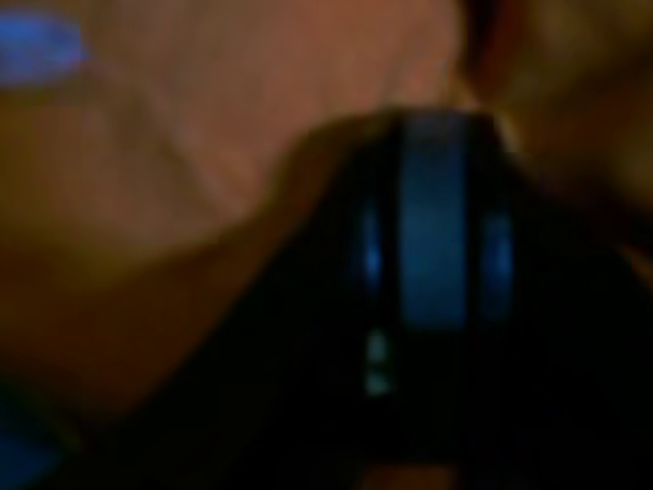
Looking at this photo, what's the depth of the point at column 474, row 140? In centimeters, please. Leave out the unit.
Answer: 9.7
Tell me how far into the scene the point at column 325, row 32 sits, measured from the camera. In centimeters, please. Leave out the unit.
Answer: 13.1
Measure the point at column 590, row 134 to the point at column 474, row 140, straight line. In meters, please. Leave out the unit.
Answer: 0.028
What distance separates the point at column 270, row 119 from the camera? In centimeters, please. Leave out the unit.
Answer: 13.3
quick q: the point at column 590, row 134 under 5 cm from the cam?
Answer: No.
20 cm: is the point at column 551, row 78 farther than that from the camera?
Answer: No.
